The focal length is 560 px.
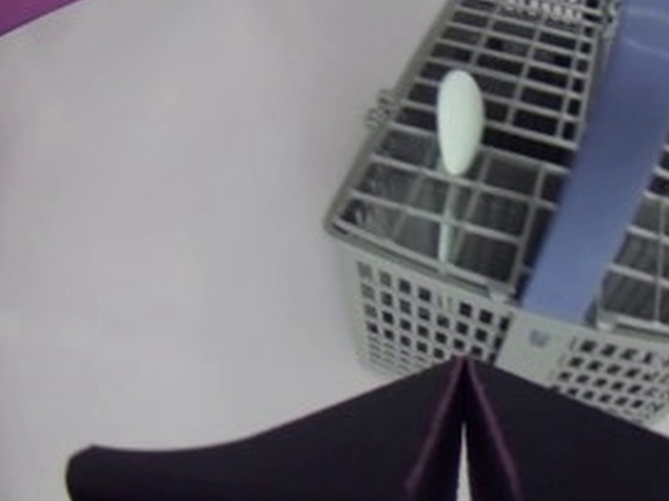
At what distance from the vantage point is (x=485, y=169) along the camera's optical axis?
0.187 m

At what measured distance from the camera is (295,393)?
271 millimetres

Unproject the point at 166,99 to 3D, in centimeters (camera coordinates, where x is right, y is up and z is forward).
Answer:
(-13.0, 10.9, 39.9)

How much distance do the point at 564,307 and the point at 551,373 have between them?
43 millimetres

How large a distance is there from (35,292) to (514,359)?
0.284 m

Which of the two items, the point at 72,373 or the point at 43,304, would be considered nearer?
the point at 72,373

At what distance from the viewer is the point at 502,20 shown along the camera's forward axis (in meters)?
0.229

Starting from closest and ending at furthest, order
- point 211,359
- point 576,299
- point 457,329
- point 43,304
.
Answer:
point 576,299 < point 457,329 < point 211,359 < point 43,304

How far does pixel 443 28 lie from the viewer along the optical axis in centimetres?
22.7

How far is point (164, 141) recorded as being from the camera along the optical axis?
0.375 metres

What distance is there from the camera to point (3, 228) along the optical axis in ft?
1.145

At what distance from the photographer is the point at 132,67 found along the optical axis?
1.404ft

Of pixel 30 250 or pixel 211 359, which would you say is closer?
pixel 211 359

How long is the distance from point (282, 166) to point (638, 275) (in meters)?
0.240

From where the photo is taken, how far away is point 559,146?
0.187 metres

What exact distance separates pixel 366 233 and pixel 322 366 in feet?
0.382

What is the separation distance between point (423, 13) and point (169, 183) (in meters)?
0.251

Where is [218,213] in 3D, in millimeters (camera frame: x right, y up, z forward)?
(-71, 22, 336)

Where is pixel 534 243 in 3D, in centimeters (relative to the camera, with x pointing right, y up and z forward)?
(6.4, 0.2, 17.2)

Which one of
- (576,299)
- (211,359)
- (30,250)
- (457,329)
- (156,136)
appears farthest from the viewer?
(156,136)

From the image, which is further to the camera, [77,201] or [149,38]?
[149,38]

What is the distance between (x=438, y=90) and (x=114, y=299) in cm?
21.7

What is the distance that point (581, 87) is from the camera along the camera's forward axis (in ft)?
0.669
